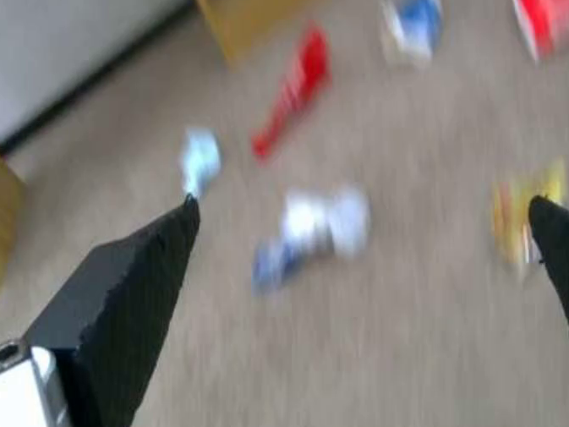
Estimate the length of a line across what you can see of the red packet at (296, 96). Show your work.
True span ≈ 5.8 cm
Edge pixels: (281, 89), (308, 103)
Span in pixels = √((308 - 281)² + (103 - 89)²) = 30 px
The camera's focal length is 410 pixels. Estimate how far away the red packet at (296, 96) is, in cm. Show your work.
Distance = focal length × true span / span in pixels = 410 × 5.8 / 30 = 79.3 cm
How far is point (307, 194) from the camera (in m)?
0.666
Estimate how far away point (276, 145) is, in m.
0.775
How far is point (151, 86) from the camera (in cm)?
118.6
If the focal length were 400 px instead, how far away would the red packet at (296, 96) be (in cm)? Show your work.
Distance = focal length × true span / span in pixels = 400 × 5.8 / 30 = 77.3 cm
